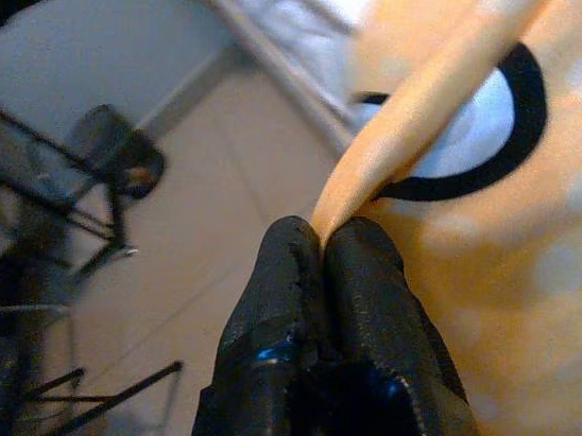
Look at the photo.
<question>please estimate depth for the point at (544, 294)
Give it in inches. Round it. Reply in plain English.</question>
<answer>4 inches from the camera.</answer>
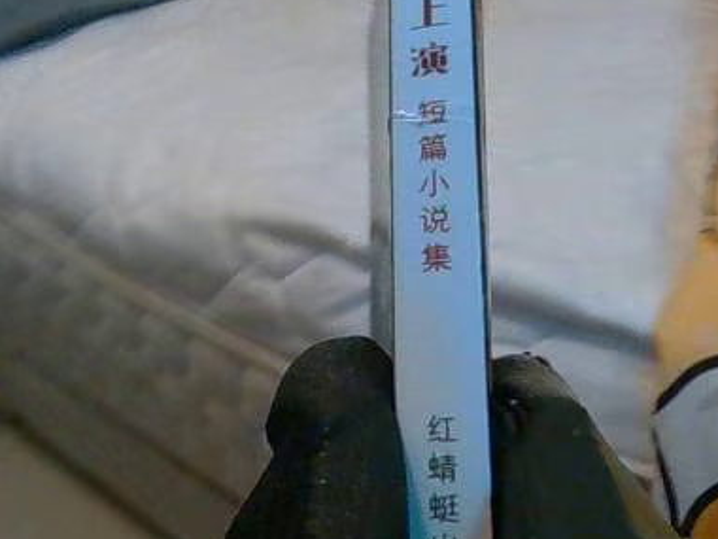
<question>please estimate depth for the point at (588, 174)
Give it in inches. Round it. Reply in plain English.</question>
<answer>19 inches from the camera.</answer>
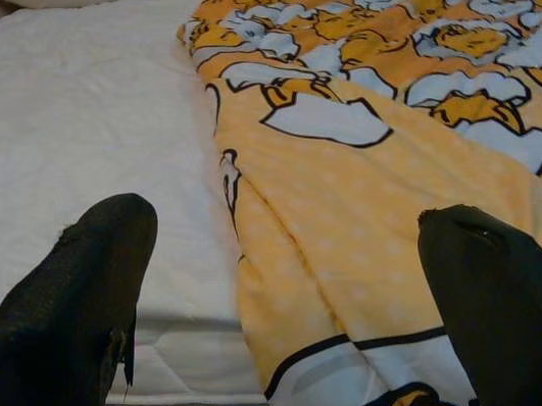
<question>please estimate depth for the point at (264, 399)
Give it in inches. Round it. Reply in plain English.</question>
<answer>13 inches from the camera.</answer>
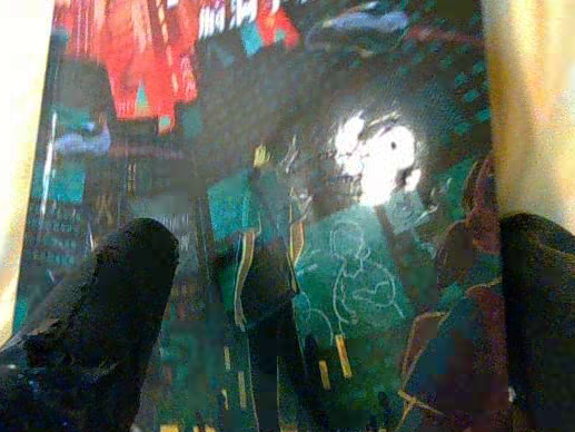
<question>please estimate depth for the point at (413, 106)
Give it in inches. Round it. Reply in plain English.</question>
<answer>3 inches from the camera.</answer>
